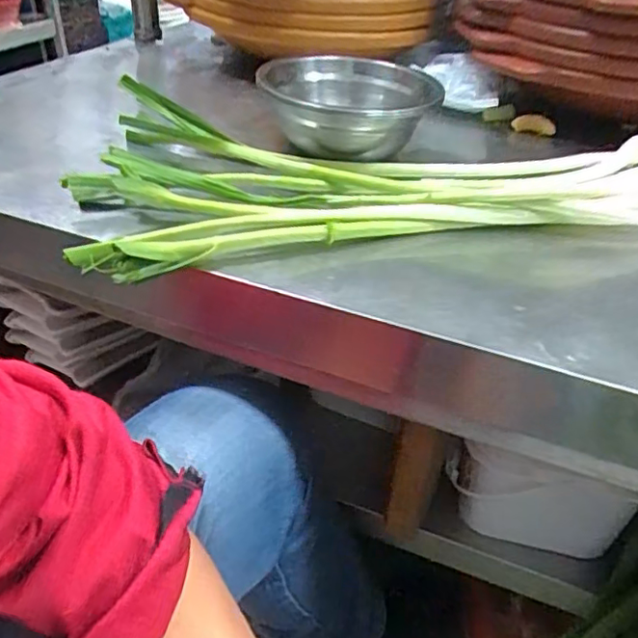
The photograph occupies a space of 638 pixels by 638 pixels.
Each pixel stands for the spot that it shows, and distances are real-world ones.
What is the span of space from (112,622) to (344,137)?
400mm

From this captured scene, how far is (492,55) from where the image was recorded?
592mm

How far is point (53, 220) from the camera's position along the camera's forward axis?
41.1 centimetres

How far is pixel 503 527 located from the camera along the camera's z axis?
1.807ft

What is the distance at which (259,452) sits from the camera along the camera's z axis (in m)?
0.407

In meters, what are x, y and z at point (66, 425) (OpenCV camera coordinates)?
(-0.131, 0.055, 0.299)

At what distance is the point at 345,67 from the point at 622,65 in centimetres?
26.0

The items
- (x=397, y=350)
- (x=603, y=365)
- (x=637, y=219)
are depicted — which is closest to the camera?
(x=603, y=365)

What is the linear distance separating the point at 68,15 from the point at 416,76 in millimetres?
1633

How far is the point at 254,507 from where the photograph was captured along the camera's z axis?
40.2 cm

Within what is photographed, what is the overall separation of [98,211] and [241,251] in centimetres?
12.4

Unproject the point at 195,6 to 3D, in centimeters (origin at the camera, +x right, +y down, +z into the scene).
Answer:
(-14.8, -37.4, 68.9)

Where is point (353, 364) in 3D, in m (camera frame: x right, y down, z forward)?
(0.022, 0.029, 0.368)

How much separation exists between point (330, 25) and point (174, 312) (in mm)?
386

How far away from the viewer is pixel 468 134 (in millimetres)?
630

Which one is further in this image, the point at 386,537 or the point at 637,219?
the point at 386,537

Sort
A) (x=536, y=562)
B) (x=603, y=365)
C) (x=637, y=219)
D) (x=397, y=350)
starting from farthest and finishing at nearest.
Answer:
(x=536, y=562)
(x=637, y=219)
(x=397, y=350)
(x=603, y=365)

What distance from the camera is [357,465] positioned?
76.3 cm

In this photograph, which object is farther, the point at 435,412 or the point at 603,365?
the point at 435,412

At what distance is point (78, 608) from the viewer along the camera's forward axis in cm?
29.8

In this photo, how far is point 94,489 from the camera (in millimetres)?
297

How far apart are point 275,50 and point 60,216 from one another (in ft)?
1.134

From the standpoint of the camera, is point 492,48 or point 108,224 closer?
point 108,224
